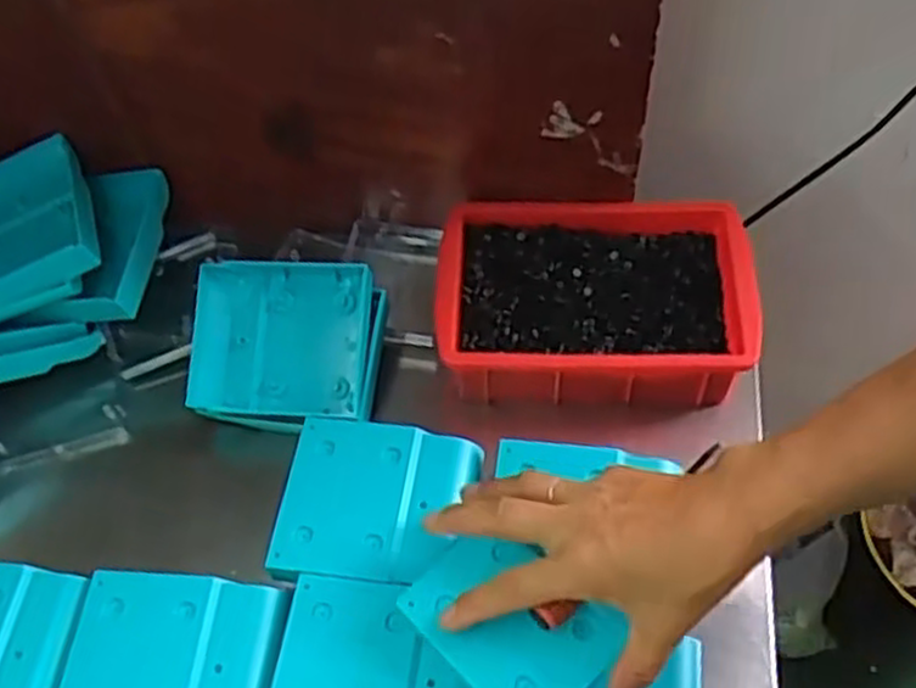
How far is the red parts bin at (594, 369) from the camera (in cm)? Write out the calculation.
Edges: (434, 304), (761, 304)
True size ~ 22.3 cm
Size in pixels = 761 - 434 = 327 px
Focal length ~ 890 px
Depth = focal length * true size / size in pixels = 890 * 22.3 / 327 = 60.7 cm
